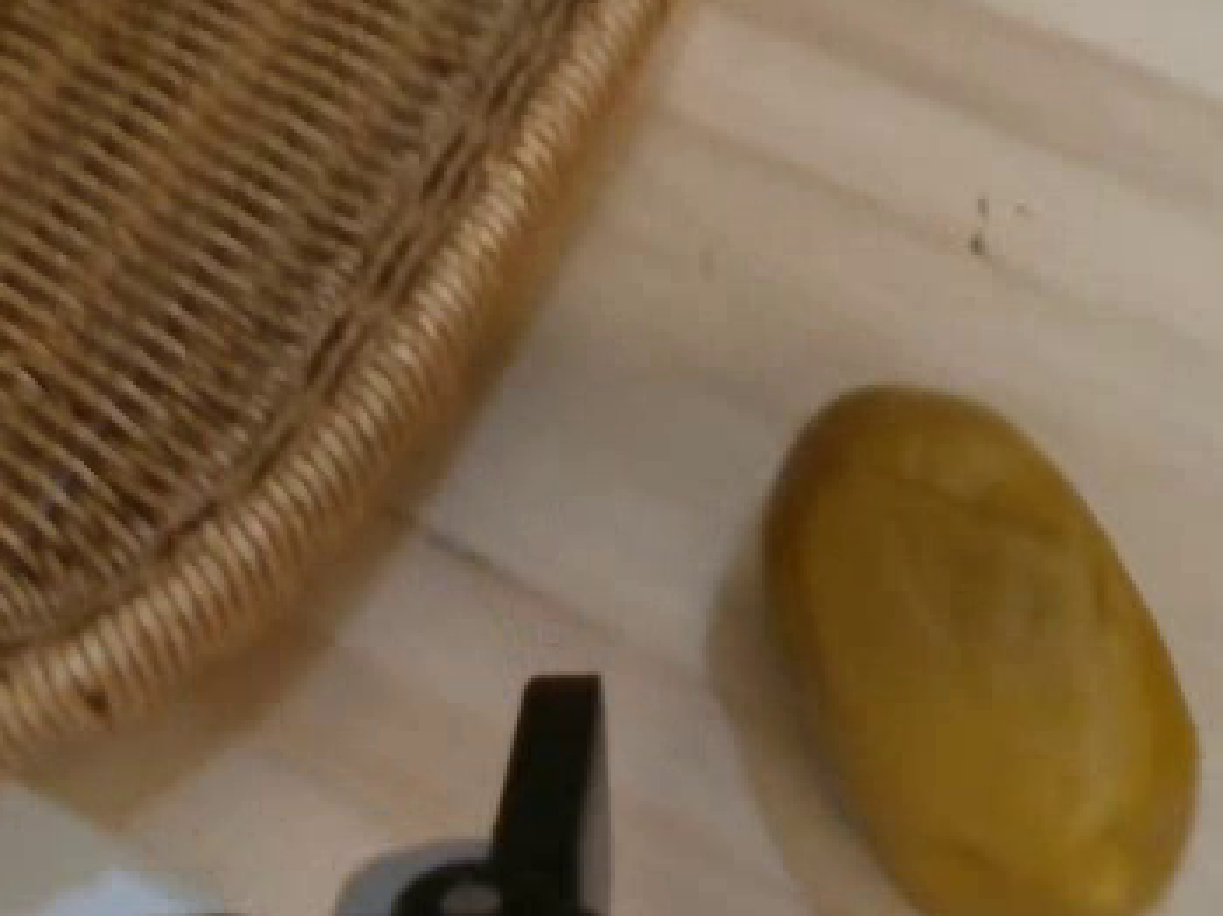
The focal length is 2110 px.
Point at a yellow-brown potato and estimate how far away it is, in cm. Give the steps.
Position in the image: (962, 620)
Endpoints: (824, 734), (1136, 592)
Size in pixels = √((1136 − 824)² + (734 − 592)²) = 343 px
Actual size ≈ 5.0 cm
Depth = focal length × actual size / size in pixels = 2110 × 5.0 / 343 = 30.8 cm
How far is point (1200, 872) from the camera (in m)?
0.34
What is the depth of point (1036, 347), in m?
0.38
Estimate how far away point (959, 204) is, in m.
0.39
